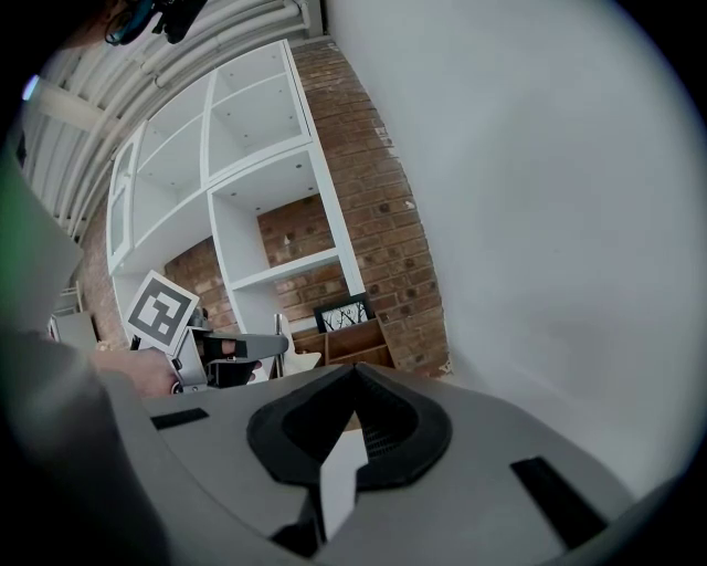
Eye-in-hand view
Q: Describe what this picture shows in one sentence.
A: A fisheye view from a gripper shows a tall white shelving unit against a brick wall, a plain pale wall to the right, a framed picture of bare trees, and a hand near another device with a black-and-white square marker.
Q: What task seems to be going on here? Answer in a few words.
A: Handling something with a hand-held gripper
Q: how far between the spot near (357,343) and point (267,170)
In cm, please. Reply in plain English.
A: approx 42.7cm
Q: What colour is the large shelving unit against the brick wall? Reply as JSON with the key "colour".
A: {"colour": "white"}
